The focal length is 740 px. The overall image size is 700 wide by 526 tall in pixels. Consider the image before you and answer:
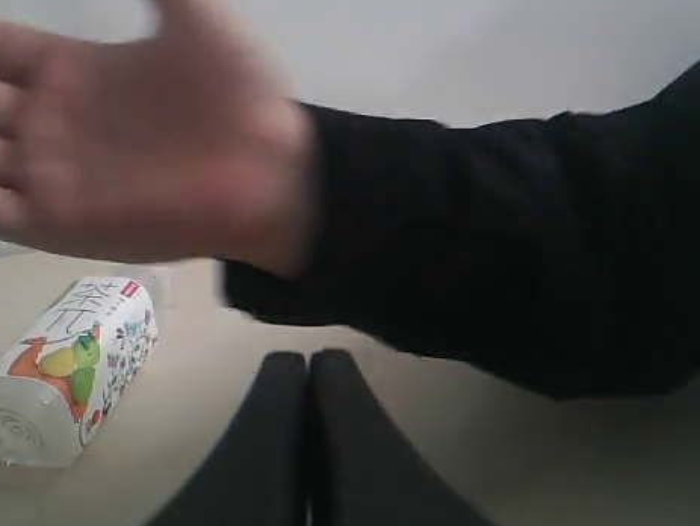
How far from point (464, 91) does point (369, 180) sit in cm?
44.2

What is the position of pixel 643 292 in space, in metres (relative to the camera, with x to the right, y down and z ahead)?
(0.114, 0.011, 0.305)

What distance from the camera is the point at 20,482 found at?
418mm

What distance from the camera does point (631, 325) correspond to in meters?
0.309

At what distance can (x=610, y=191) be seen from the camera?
0.297 m

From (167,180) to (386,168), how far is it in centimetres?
7.5

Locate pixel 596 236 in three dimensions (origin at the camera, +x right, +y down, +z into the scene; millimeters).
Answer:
(95, -11, 297)

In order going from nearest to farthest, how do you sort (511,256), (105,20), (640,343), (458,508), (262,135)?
(458,508)
(262,135)
(511,256)
(640,343)
(105,20)

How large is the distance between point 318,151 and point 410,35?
0.415 meters

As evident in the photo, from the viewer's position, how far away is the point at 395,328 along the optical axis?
0.929 ft

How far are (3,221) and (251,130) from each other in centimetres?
8.2

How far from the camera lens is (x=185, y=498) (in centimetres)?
7.7

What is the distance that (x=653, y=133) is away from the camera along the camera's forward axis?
0.318 m

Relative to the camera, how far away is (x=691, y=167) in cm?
30.6

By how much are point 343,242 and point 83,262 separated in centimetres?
46.1

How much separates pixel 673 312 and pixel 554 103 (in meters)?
0.419

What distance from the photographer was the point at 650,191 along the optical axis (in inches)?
11.91

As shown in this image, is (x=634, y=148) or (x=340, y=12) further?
(x=340, y=12)

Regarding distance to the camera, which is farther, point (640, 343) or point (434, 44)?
point (434, 44)

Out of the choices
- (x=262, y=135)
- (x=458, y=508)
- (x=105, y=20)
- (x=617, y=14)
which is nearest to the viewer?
(x=458, y=508)

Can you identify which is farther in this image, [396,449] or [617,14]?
[617,14]

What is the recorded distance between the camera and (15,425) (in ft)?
1.338

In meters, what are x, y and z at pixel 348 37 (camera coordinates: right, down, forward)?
(-0.001, -0.191, 0.619)
